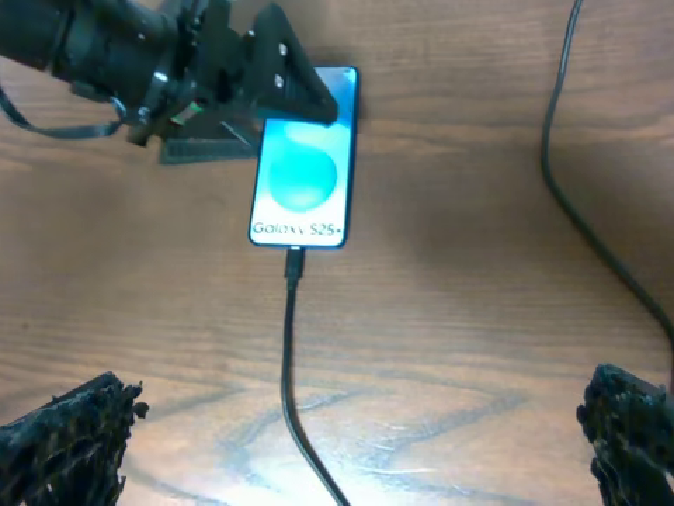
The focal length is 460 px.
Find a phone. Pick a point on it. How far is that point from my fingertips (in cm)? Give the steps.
Where the fingertips would meet: at (345, 418), depth ≈ 9.5 cm
Phone: at (305, 163), depth ≈ 35.3 cm
Forward = object depth - fingertip depth = 35.3 - 9.5 = 25.8 cm
Right of the fingertips ≈ -3.2 cm
Down from the fingertips ≈ -10.2 cm
Straight-line distance = sqrt(forward^2 + right^2 + down^2) = sqrt(25.8^2 + (-3.2)^2 + (-10.2)^2) = 27.9 cm
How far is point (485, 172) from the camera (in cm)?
34.3
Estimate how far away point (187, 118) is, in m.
0.258
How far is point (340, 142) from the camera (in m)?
0.354
